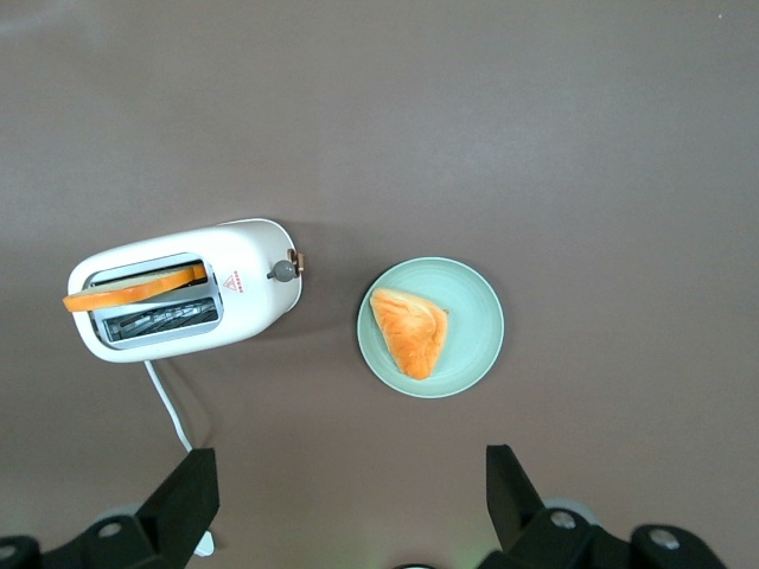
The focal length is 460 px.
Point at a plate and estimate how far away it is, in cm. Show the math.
Position in the image: (444, 281)
Endpoints: (357, 327), (504, 327)
Span in the image = 504 - 357 = 147 px
Physical span: about 20.3 cm
Depth = focal length * physical span / span in the image = 460 * 20.3 / 147 = 63.5 cm
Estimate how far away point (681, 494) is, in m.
0.68
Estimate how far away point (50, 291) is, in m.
0.66
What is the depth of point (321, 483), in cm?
69.8
